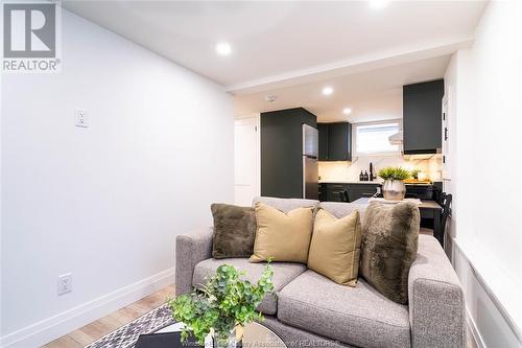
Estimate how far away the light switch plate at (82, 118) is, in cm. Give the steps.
Opposite edges: (81, 109), (81, 128)
Physical span ≈ 14.5 cm
Apparent span = 128 − 109 = 19 px
Focal length ≈ 250 px
Distance = focal length × physical span ÷ apparent span = 250 × 14.5 ÷ 19 = 190.8 cm
